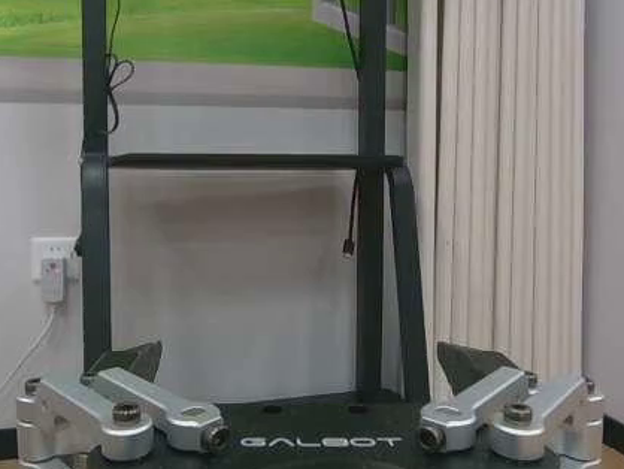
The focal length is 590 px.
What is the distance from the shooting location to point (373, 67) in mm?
1116

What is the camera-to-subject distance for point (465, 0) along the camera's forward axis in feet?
3.700

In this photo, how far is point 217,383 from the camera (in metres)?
1.212

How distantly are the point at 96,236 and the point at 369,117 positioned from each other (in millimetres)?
561

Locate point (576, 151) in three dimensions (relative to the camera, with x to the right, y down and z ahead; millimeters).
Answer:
(539, -170, 1222)

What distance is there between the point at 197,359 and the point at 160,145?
0.441 meters

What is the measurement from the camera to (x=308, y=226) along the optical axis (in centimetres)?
123.5

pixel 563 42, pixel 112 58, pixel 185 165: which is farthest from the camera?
pixel 563 42

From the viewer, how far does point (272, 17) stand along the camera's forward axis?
1.166 m

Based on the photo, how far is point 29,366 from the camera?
109.3 cm

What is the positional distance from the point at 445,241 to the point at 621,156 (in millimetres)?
386

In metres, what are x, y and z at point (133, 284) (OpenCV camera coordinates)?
(-0.355, 0.100, 1.142)

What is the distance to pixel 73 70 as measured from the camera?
1063 millimetres

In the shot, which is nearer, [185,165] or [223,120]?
[185,165]

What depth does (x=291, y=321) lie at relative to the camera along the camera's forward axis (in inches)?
49.09

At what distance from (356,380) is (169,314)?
0.403 m

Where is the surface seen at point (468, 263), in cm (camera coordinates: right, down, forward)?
(30.6, 5.7, 117.8)

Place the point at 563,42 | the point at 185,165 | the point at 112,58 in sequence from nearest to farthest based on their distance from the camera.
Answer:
the point at 185,165
the point at 112,58
the point at 563,42

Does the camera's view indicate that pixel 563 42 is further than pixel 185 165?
Yes

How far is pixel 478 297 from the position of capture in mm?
1191

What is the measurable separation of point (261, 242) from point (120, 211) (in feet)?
0.957

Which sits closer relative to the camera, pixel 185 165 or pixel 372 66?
pixel 185 165

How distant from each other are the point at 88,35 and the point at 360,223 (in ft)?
1.977
